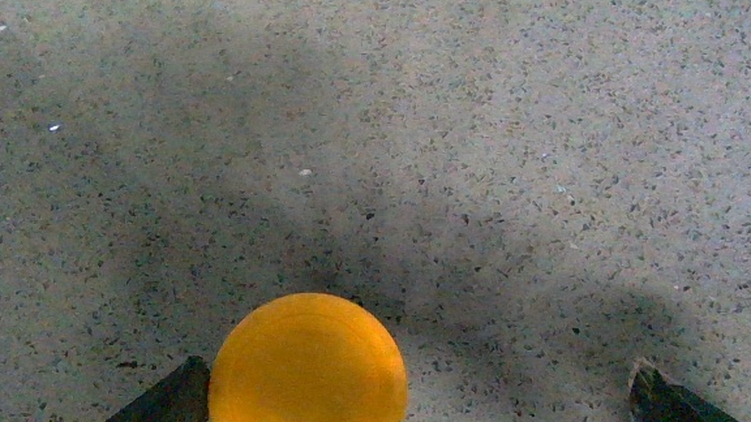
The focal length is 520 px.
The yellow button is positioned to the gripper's left.
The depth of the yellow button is 9.6 cm.
